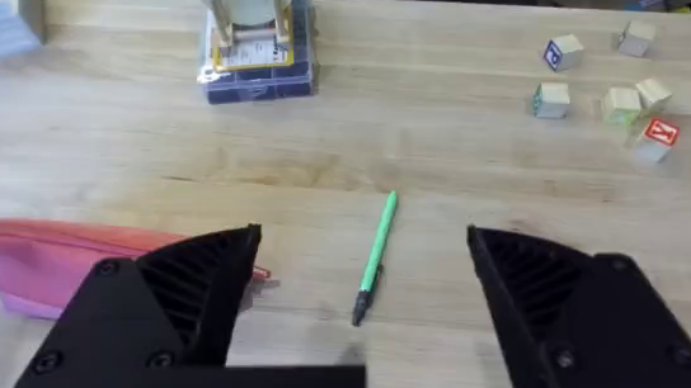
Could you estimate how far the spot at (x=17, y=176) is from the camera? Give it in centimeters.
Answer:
52.9
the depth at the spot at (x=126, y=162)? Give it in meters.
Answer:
0.532
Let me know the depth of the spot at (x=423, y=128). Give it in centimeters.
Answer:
53.9
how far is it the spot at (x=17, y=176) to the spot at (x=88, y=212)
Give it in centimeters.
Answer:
10.4
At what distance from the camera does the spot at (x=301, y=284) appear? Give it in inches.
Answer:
17.8
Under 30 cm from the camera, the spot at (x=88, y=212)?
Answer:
No.
